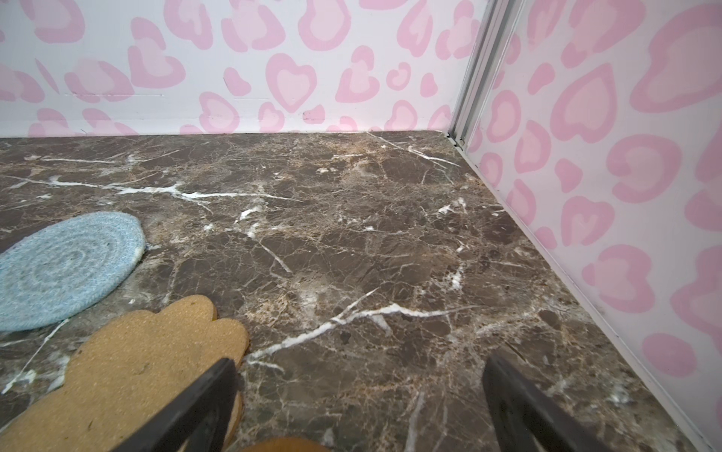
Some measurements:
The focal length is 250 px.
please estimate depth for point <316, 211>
Around 27.6 centimetres.
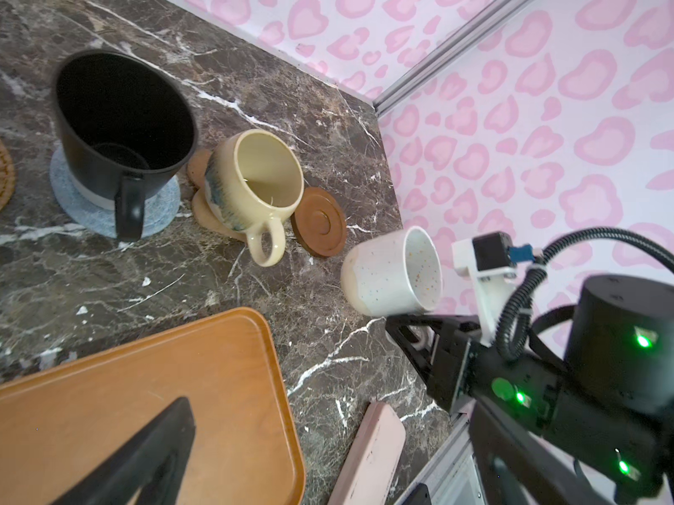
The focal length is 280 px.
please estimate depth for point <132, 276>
Around 26.8 centimetres.
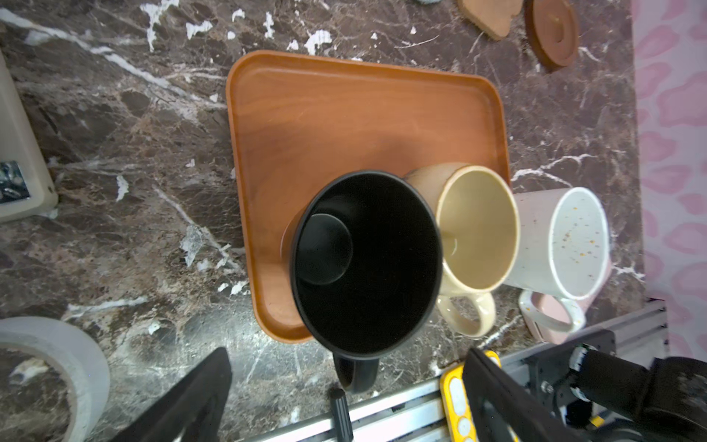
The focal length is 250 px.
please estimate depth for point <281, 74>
Around 21.2 centimetres.
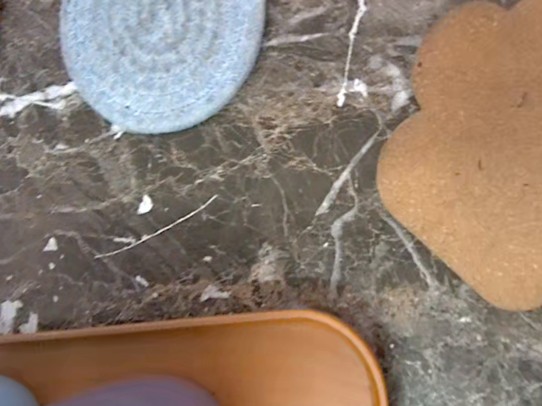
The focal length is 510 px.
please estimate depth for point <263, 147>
Around 23.9 centimetres.
